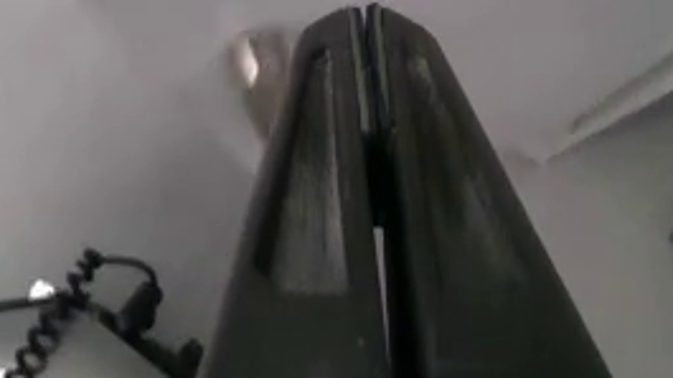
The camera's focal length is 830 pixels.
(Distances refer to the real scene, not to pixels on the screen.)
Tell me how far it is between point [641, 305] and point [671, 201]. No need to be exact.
11 cm
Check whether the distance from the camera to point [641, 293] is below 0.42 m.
No
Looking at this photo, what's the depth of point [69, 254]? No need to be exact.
96 cm
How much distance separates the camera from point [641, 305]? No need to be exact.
88 cm
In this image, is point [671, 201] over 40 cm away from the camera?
Yes
